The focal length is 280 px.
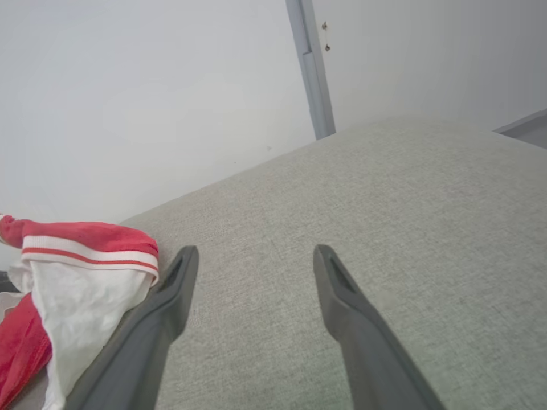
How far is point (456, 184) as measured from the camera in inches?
10.05

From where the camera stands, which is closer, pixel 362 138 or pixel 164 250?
pixel 164 250

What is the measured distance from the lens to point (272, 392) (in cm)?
16.0

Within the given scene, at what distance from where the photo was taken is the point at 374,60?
59.7cm

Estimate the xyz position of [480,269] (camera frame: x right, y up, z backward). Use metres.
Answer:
(0.130, -0.040, -0.188)

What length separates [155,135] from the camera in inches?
19.70

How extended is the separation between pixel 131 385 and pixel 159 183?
1.748 feet

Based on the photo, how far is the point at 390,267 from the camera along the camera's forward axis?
0.20 metres

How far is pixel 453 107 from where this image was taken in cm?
71.2

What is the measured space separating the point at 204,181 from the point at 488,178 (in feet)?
1.50

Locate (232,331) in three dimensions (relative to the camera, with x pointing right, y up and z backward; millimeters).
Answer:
(-28, -86, -191)

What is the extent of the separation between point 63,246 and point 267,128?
1.448ft

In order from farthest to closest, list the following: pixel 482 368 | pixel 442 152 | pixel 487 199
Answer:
pixel 442 152 → pixel 487 199 → pixel 482 368

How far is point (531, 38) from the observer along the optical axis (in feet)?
2.24

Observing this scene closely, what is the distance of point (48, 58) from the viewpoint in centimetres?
39.3

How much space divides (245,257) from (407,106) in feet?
1.99

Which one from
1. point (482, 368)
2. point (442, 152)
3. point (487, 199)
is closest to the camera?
point (482, 368)

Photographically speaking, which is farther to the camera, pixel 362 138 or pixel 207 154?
pixel 207 154

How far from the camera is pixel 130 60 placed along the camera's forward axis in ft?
1.42

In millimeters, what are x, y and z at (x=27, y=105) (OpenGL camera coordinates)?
(-396, 161, -411)

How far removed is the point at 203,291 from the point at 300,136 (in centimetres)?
43.6

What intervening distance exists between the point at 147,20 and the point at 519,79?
2.838ft

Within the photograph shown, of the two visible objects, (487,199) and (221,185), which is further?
(221,185)
